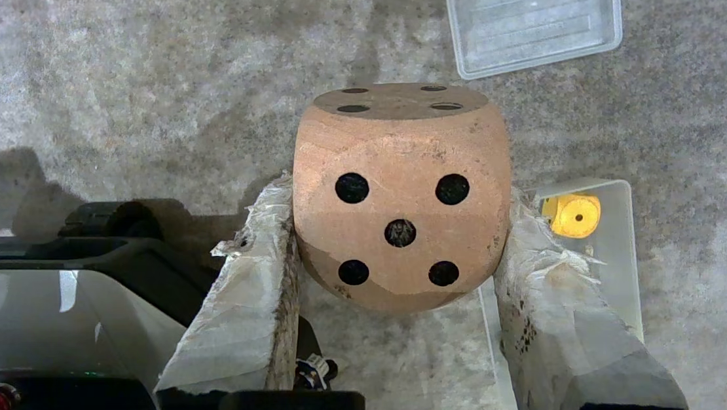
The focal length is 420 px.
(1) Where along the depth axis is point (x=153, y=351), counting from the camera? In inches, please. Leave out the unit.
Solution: 13.0
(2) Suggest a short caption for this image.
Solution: Gripper holding a large wooden die
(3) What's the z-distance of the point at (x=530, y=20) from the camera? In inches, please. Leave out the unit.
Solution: 19.2
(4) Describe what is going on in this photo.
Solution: A large wooden die with black dots is held between two gripper fingers wrapped in worn, pale material. Below it is a mottled grey surface with clear plastic containers, one of which has a yellow object in it. Part of a grey and black object shows at the lower left.
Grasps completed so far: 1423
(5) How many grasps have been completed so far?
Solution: 1423 grasps
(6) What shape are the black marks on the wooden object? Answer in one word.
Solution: Round
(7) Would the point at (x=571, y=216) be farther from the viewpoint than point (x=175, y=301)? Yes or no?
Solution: yes
